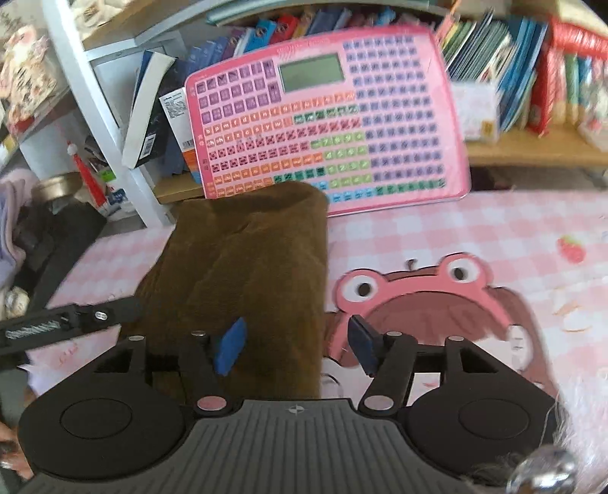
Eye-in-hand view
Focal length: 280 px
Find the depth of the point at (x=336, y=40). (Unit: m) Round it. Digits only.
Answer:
0.25
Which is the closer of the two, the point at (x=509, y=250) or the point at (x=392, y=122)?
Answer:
point at (x=509, y=250)
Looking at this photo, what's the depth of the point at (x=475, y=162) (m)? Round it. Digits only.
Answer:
0.28
